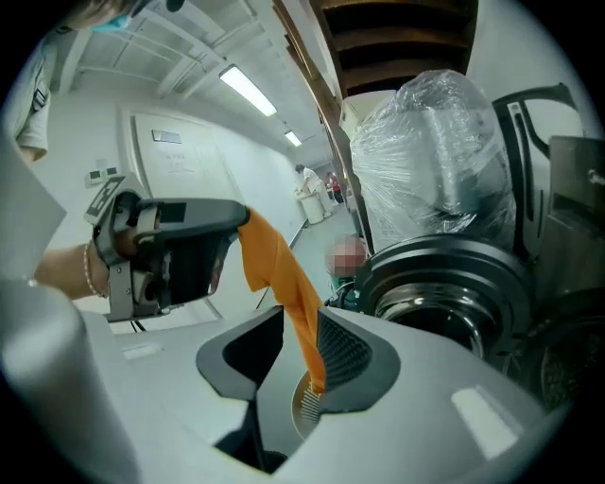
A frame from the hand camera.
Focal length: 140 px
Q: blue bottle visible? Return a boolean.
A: false
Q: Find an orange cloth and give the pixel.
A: <285, 285>
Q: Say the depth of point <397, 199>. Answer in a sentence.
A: I'd estimate 0.440 m.
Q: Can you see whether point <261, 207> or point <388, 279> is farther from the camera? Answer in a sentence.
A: Point <261, 207>, it's more distant.
